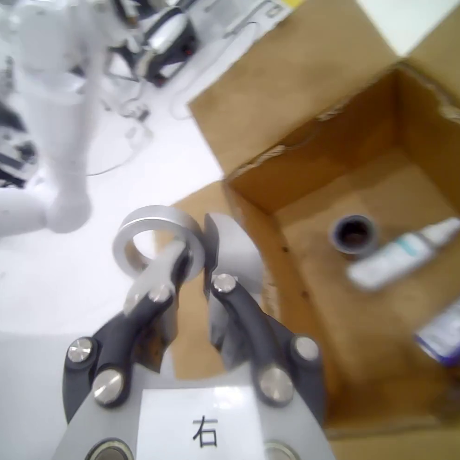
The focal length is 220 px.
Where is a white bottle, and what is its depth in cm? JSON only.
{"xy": [408, 251], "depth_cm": 25.6}
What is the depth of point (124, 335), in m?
0.076
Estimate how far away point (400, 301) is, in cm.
27.6
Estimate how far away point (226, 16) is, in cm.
203.6
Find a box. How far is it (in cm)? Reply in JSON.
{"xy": [320, 126], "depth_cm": 26.1}
